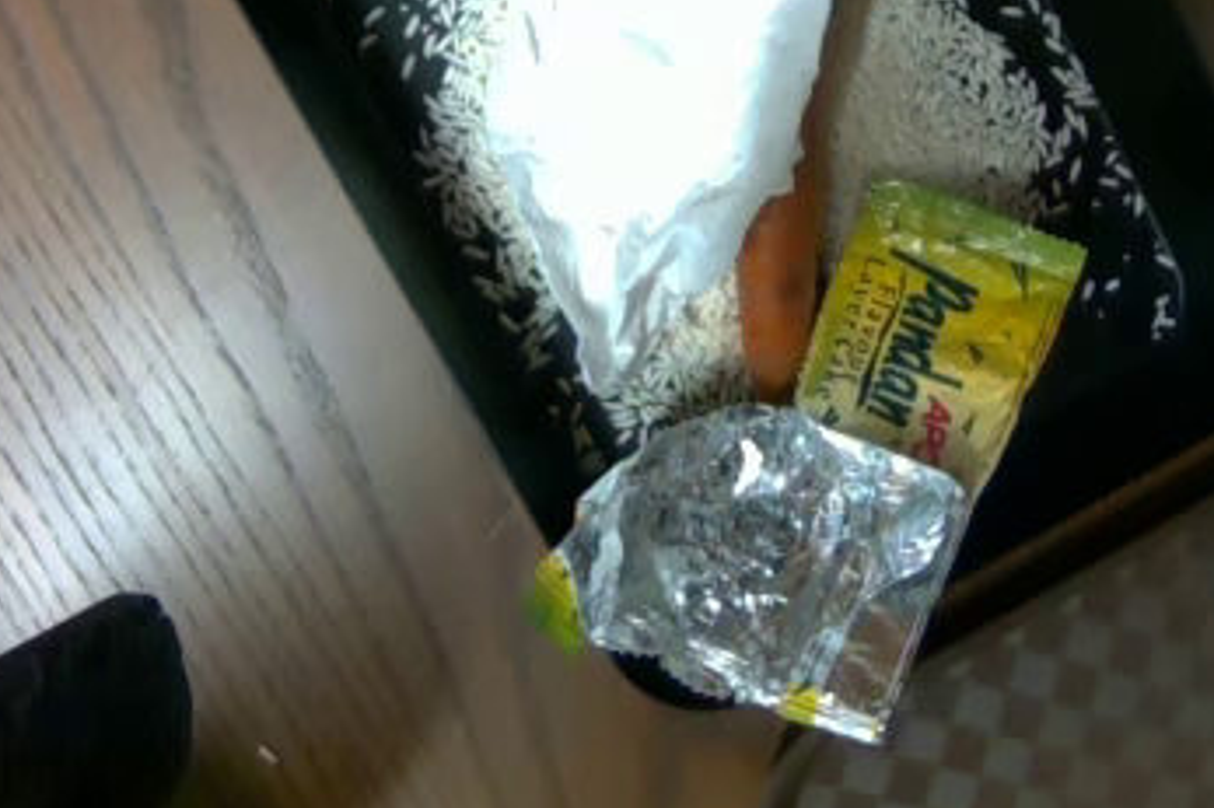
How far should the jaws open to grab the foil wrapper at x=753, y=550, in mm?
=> It measures about 80 mm.
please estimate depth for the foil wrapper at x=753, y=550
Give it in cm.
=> Roughly 25.8 cm.
